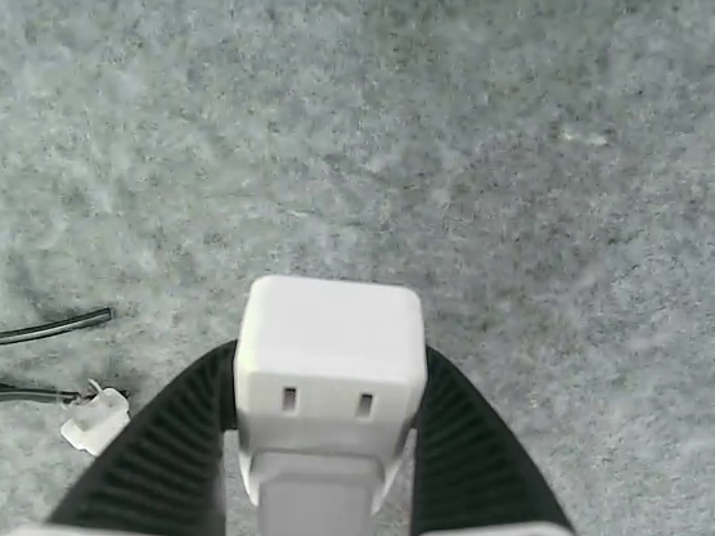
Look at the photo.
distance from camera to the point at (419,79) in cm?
19.9
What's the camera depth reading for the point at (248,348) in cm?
10.7
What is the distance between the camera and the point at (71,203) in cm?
20.8
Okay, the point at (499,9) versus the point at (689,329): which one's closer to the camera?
point at (499,9)
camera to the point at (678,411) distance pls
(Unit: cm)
24.7
